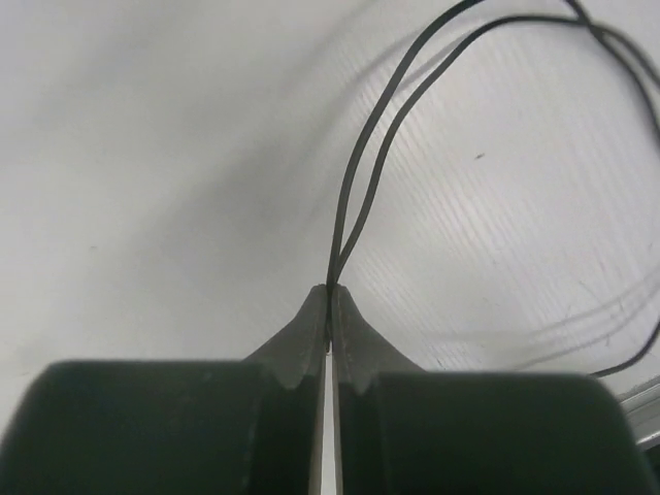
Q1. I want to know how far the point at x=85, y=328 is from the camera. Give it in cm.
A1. The depth is 23.2 centimeters.

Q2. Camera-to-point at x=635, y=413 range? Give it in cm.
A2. It's roughly 25.3 centimeters from the lens.

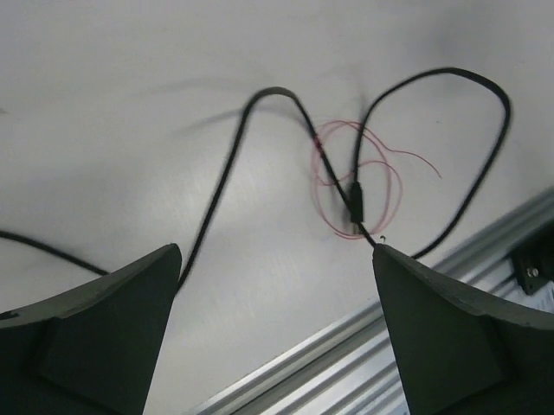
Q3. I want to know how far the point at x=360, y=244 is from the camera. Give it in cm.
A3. The depth is 35.2 centimeters.

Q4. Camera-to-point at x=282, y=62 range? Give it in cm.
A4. It's roughly 31.4 centimeters from the lens.

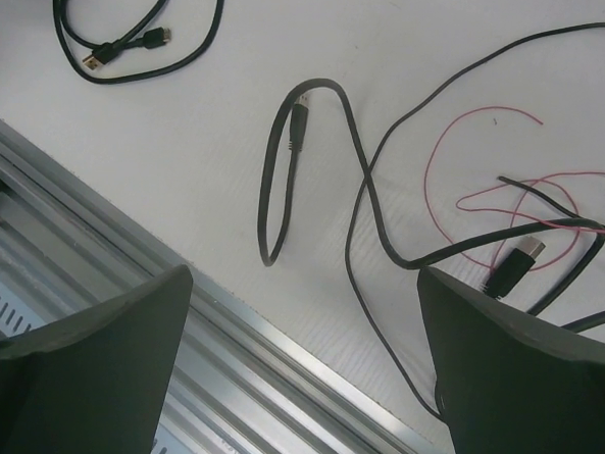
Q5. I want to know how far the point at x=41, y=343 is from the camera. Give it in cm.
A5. The depth is 7.6 centimeters.

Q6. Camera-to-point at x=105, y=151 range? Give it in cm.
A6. It's roughly 37.1 centimeters from the lens.

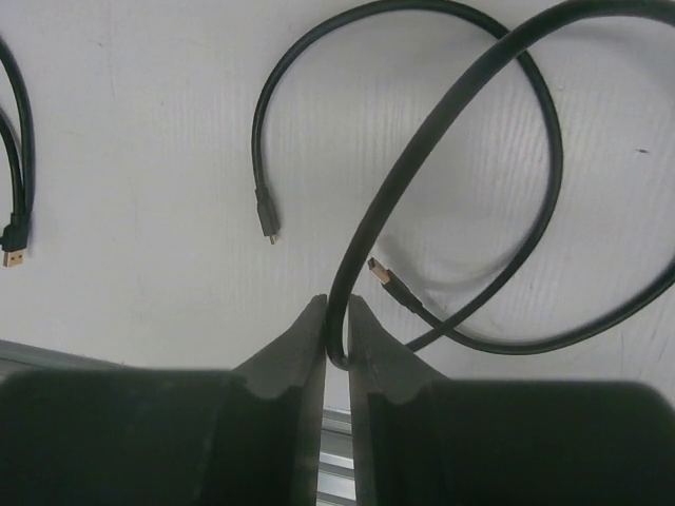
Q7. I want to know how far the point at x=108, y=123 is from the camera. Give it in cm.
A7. The depth is 26.8 centimeters.

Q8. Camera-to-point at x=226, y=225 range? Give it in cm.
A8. It's roughly 26.9 centimeters from the lens.

